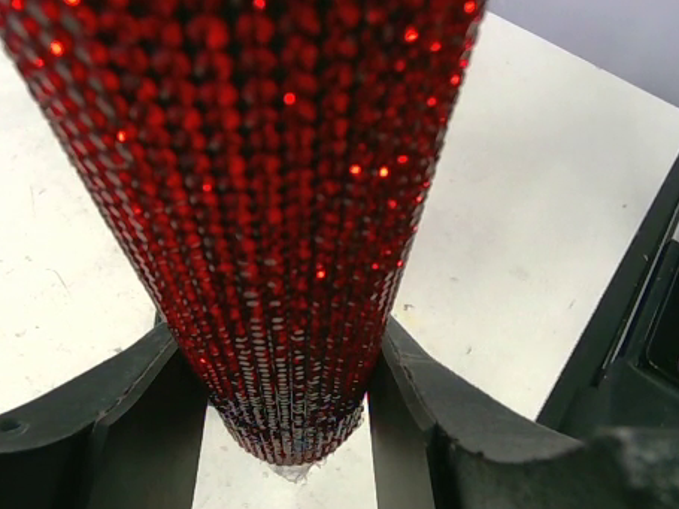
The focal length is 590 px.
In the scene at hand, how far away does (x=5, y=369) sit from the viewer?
1.065 feet

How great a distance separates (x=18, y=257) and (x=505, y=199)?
37.0cm

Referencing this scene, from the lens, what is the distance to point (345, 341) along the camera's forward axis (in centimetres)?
9.3

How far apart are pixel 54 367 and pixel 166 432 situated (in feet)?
0.884

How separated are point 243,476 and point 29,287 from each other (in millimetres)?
181

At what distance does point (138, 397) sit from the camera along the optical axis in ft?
0.281

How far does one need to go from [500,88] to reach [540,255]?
21.0cm

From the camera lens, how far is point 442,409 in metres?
0.084

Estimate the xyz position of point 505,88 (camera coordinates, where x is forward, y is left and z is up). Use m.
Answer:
(0.592, -0.165, 0.165)

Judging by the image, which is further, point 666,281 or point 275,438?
point 666,281

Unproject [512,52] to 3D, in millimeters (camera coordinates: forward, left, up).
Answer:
(637, -185, 216)

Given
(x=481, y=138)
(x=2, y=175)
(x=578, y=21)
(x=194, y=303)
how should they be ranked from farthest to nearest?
(x=578, y=21)
(x=481, y=138)
(x=2, y=175)
(x=194, y=303)

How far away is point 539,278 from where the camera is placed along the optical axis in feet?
1.467

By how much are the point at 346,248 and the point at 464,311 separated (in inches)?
14.04

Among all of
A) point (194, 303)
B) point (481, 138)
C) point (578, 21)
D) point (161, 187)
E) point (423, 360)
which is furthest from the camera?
point (578, 21)

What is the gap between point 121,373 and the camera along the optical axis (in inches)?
3.73

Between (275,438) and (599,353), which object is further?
(599,353)

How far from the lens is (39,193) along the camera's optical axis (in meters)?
0.404

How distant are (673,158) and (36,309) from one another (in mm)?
566

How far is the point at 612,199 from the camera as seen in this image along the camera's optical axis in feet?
1.704

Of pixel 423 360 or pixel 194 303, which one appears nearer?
pixel 194 303

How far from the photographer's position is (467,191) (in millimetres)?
490

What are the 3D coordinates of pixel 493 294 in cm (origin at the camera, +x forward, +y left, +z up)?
(42.9, -11.0, -2.9)
